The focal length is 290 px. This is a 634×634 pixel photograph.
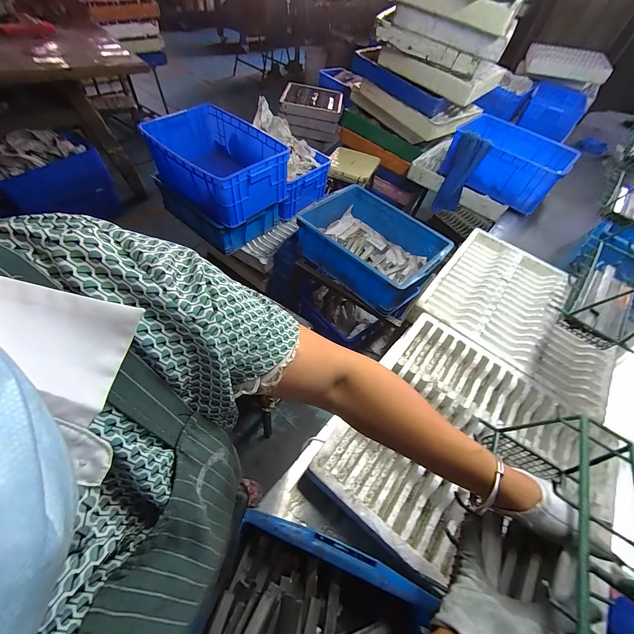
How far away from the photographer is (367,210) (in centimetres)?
120.1

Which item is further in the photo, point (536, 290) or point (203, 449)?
point (536, 290)

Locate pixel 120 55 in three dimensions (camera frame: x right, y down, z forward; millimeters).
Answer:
(-1098, -1467, 1613)

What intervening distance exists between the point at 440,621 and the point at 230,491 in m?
0.237

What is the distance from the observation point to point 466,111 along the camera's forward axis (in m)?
1.598

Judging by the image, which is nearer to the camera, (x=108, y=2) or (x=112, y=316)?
(x=112, y=316)

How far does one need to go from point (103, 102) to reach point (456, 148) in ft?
7.443

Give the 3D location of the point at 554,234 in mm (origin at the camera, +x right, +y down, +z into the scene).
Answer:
(1130, -391, 1368)

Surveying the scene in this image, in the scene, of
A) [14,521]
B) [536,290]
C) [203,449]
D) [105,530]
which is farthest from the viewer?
[536,290]

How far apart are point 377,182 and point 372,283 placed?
1120 millimetres

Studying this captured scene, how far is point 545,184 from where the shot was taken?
1271mm

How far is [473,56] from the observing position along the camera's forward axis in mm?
1312

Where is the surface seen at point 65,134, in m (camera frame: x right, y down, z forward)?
(-1.401, -1.019, 1.605)

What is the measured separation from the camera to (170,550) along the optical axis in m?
0.218

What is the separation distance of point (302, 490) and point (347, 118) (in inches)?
80.36

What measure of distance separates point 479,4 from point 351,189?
89.7 cm

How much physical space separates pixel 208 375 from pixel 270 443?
1.130 metres

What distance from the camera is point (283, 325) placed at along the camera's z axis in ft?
0.904

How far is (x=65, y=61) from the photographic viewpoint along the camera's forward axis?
148.7 centimetres

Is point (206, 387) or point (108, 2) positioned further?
point (108, 2)

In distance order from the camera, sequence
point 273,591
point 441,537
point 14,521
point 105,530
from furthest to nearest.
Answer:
point 441,537 → point 273,591 → point 105,530 → point 14,521

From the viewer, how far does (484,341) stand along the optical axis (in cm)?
82.5

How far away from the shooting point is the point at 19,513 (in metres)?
0.063
